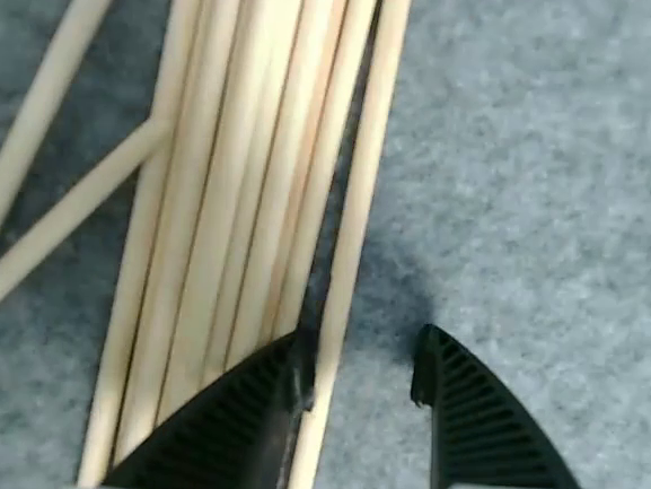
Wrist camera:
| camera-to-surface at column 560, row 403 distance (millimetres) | 125 |
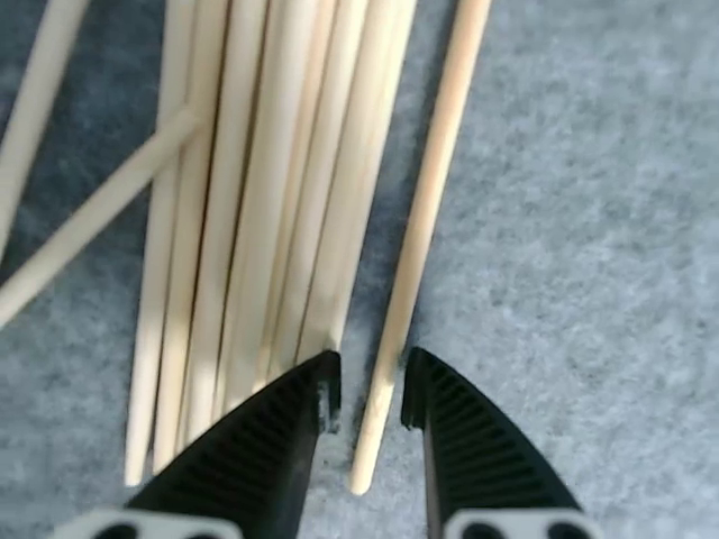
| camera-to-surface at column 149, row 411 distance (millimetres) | 132 |
